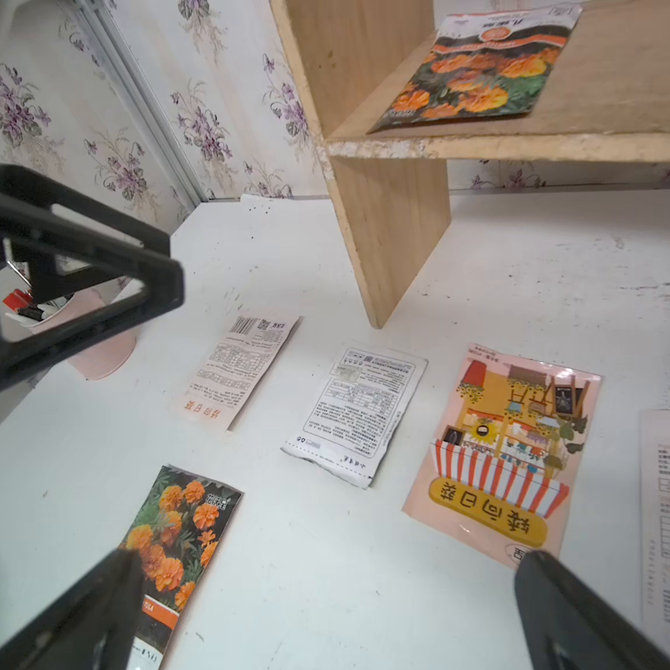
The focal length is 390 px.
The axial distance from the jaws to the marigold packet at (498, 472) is 7.4 inches.
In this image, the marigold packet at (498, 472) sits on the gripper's right.
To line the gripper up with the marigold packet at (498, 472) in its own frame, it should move 5.7 inches to the right and 5.7 inches down.
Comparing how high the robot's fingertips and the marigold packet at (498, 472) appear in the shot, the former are lower.
